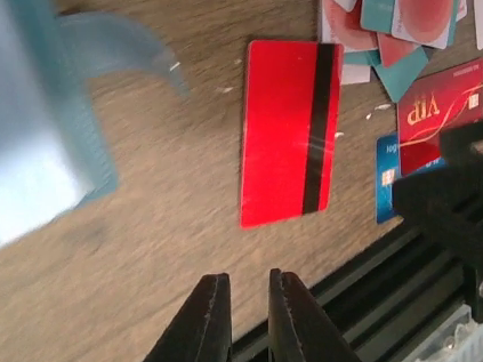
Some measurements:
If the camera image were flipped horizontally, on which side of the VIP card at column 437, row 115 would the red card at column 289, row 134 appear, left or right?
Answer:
right
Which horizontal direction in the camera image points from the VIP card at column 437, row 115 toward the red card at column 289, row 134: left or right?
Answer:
left
